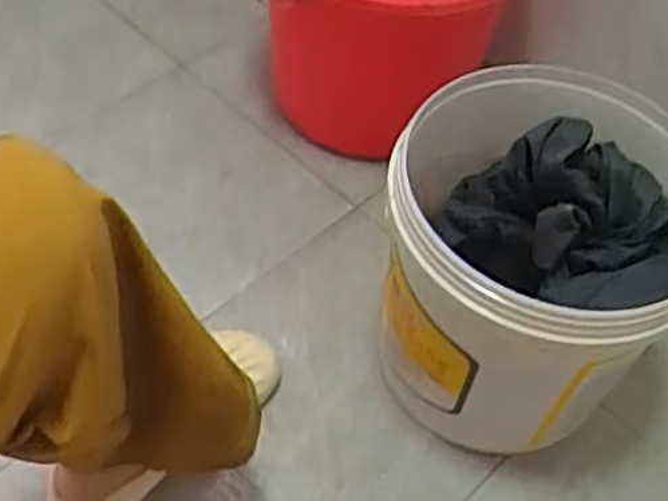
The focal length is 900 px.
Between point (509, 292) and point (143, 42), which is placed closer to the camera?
point (509, 292)

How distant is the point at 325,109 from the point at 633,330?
0.540 meters

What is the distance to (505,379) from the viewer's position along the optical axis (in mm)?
743

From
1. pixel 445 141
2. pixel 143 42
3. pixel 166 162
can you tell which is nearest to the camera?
pixel 445 141

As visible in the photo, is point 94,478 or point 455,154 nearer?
point 94,478

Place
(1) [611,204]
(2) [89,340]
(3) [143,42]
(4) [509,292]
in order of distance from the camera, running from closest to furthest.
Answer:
(2) [89,340] → (4) [509,292] → (1) [611,204] → (3) [143,42]

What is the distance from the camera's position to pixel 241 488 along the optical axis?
821 millimetres

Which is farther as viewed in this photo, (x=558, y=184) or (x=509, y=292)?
(x=558, y=184)

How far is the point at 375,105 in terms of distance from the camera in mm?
1045

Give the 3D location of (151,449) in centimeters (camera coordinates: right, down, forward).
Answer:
(-13.4, 14.6, 66.7)

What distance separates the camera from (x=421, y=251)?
2.237ft

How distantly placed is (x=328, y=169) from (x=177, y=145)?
19.2cm

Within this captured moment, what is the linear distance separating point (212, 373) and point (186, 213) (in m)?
0.509

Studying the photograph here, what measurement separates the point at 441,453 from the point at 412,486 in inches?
1.71

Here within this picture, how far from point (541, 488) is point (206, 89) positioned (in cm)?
66.1

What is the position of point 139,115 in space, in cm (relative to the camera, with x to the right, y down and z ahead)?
(-24.6, -17.1, 115.5)

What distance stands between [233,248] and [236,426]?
16.12 inches

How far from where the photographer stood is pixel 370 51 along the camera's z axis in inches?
38.66

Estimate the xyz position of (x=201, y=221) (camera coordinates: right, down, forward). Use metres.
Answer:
(-0.152, -0.033, 1.042)

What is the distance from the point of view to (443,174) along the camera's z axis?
863mm

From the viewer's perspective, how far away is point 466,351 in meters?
0.722

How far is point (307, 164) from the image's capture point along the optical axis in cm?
111.2

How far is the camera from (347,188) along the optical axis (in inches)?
42.91
